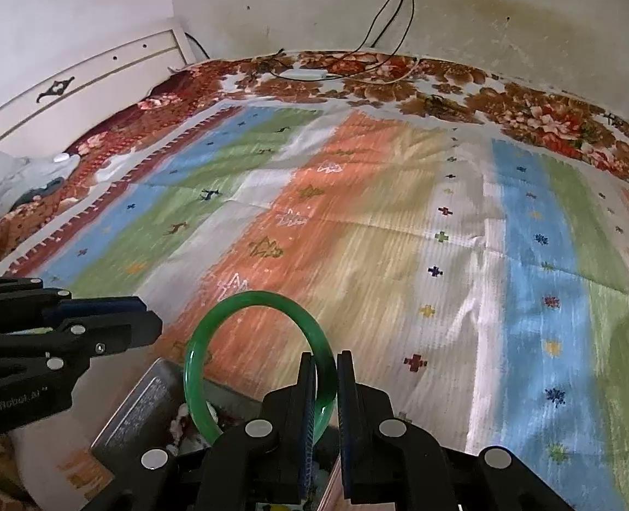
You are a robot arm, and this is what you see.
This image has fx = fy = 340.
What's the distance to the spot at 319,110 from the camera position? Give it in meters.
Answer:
~0.742 meters.
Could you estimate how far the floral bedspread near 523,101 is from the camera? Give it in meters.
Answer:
~0.735 meters.
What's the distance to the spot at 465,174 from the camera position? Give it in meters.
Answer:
~0.499 meters.
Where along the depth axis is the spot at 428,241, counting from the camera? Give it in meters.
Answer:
~0.381 meters.
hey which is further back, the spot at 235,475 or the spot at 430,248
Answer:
The spot at 430,248.
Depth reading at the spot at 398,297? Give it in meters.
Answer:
~0.325 meters.
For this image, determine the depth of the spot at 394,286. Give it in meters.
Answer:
~0.336 meters.
